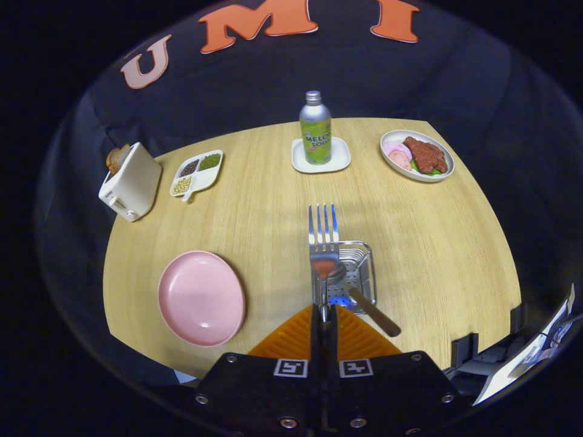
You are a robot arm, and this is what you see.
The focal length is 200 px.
Weighing pixel (235, 334) against pixel (286, 140) for camera distance, the nearer is pixel (235, 334).
Measured from the camera, the closer of pixel (458, 240) and pixel (197, 136) is pixel (458, 240).
Going straight from pixel (197, 136) to pixel (235, 334) covers 82.8 cm.
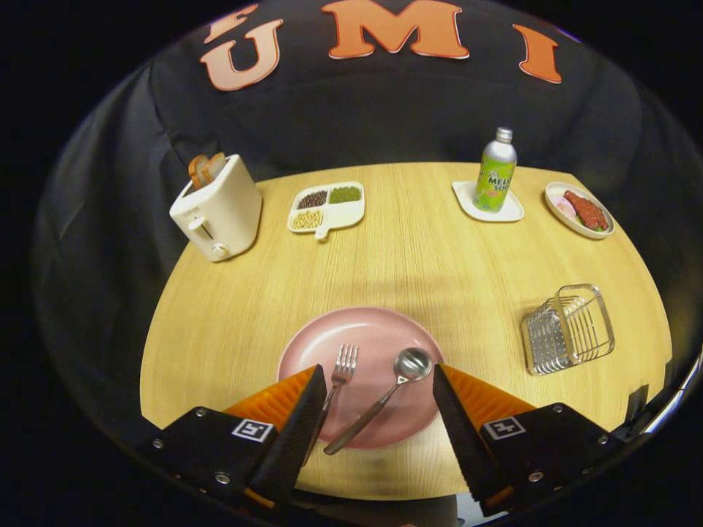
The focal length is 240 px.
Weighing pixel (436, 168) against pixel (521, 279) for camera distance, the nearer is pixel (521, 279).
Measured from the camera, the closer of pixel (540, 391) and pixel (194, 255) is pixel (540, 391).
Going straight from pixel (539, 154) to pixel (521, 279) covers 57.7 cm.
